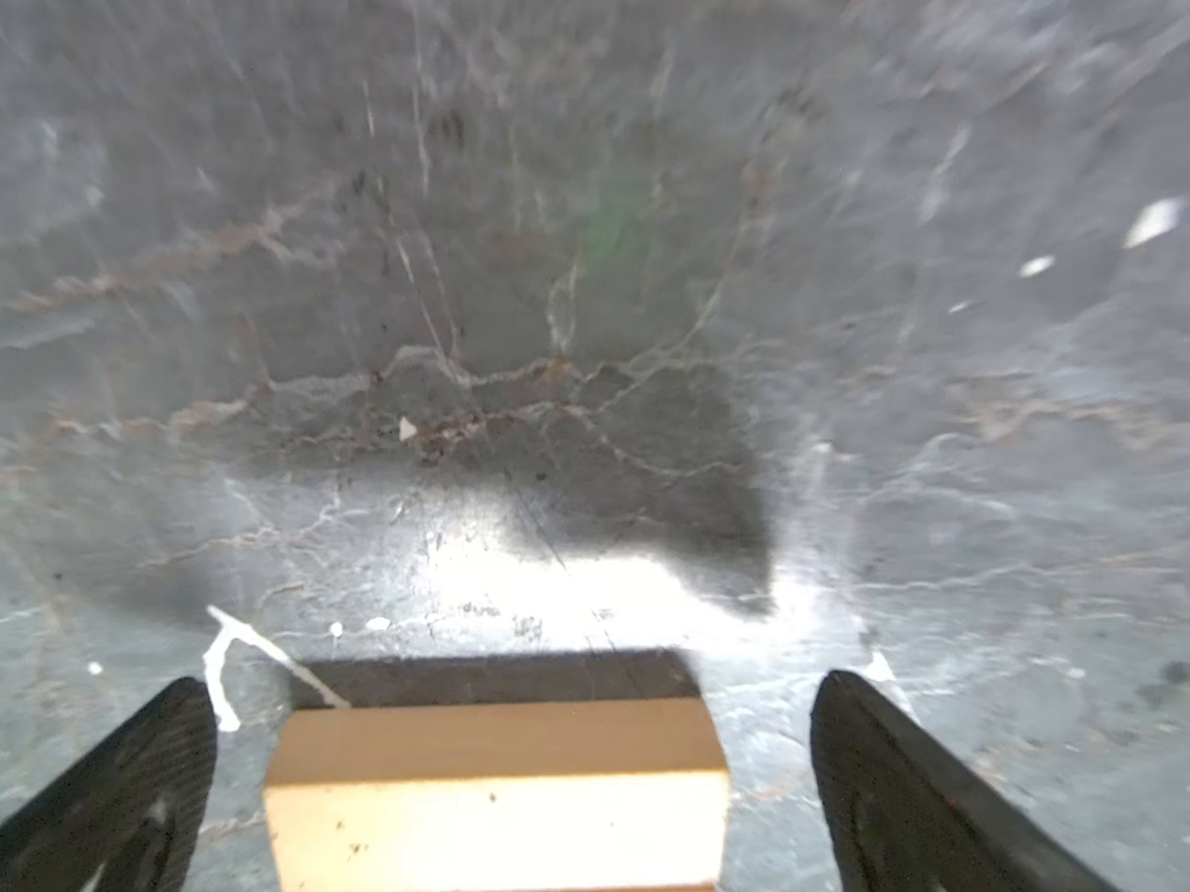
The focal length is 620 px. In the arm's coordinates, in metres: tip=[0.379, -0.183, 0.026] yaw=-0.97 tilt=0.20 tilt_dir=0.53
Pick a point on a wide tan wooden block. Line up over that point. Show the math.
Wide tan wooden block: pixel (549, 795)
Going straight down, the gripper lands at: (507, 653)
Error right in the picture ≈ 0.006 m
Error up in the picture ≈ -0.015 m
Picture right, in the arm's axes = (cos(yaw), sin(yaw)) = (cos(-0.97), sin(-0.97)) = (0.565, -0.825)
Picture up, in the arm's axes = (-sin(yaw), cos(yaw)) = (0.825, 0.565)
Move = error right × picture right + error up × picture up = 0.006 × (0.565, -0.825) + (-0.015) × (0.825, 0.565) = (-0.009, -0.013) m
Goal = tip + move = (0.379, -0.183) + (-0.009, -0.013) = (0.370, -0.196) m
Distance to move = √((-0.009)² + (-0.013)²) = 0.016 m
Lined up before the move (within 0.02 m)? 0.016 < 0.02, so yes
